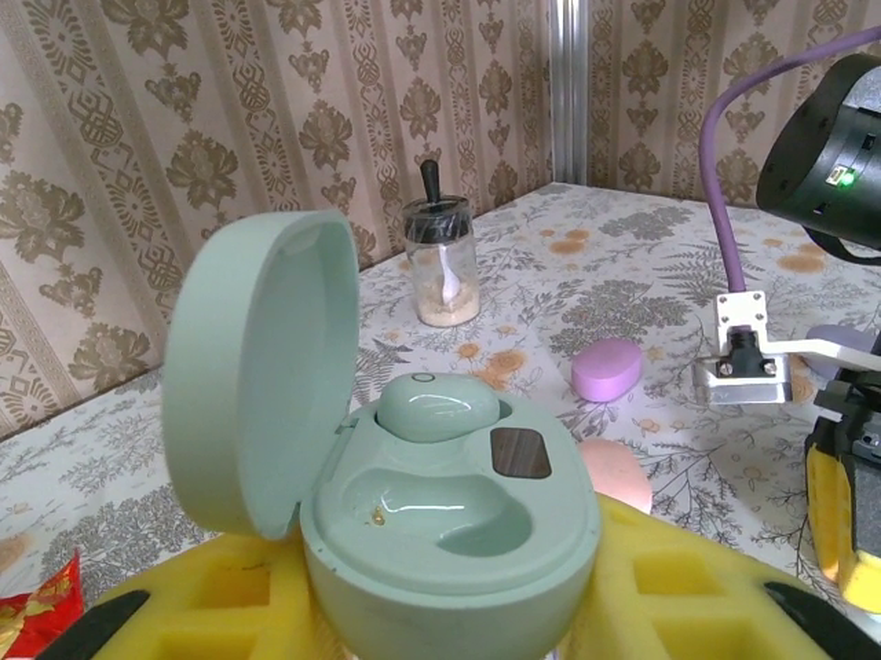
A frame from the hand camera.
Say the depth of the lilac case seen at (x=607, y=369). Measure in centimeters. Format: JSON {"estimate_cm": 38.5}
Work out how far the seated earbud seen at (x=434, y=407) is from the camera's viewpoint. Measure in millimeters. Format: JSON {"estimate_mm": 86}
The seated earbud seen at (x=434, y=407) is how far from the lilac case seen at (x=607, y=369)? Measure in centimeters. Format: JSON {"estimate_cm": 32.2}
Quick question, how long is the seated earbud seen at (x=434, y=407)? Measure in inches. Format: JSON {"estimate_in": 0.8}
